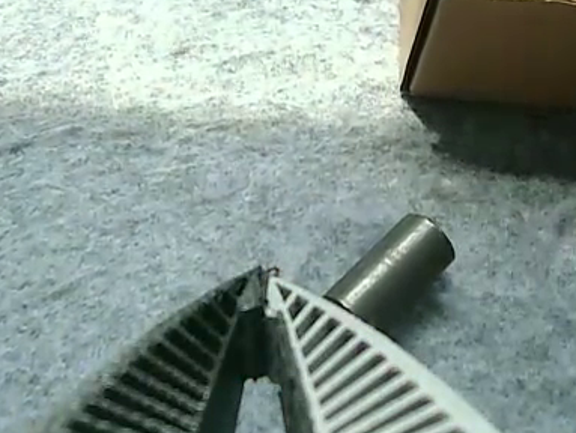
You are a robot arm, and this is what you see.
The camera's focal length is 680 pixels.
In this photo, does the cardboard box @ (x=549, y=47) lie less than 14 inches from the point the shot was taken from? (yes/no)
yes
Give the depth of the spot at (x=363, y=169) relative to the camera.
8 inches
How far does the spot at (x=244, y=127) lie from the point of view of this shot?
8 inches
